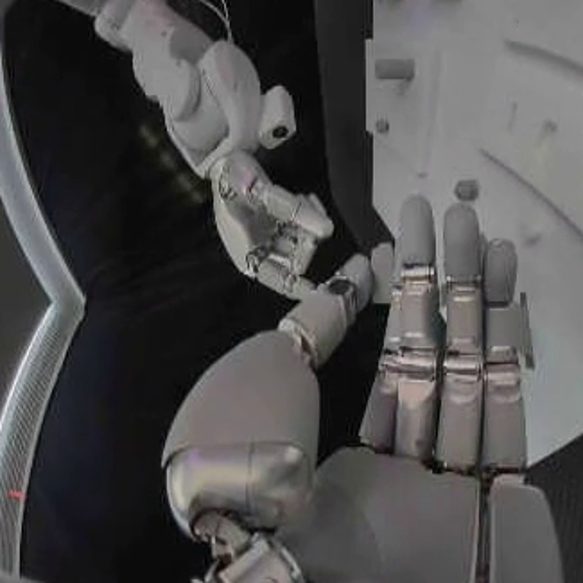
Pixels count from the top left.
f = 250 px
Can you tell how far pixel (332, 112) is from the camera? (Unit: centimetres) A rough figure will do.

52 cm.

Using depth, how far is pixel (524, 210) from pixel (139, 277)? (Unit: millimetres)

2020 mm.

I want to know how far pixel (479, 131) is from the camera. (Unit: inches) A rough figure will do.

5 in.

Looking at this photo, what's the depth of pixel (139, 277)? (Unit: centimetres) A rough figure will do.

166 cm.

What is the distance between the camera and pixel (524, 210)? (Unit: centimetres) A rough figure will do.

11 cm.

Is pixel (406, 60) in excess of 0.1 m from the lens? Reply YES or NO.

YES.

